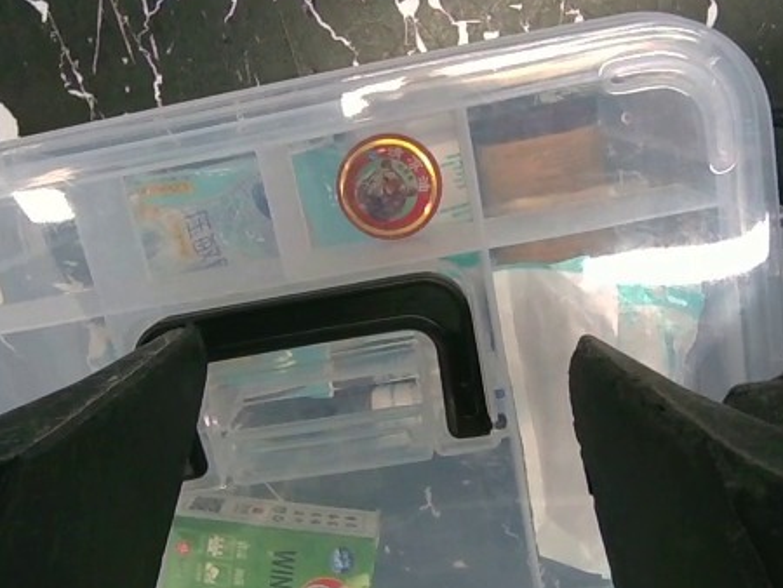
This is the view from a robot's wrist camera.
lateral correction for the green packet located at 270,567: Left
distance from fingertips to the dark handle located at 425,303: 1.4cm
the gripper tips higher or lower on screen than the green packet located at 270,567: Higher
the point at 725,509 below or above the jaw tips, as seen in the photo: Below
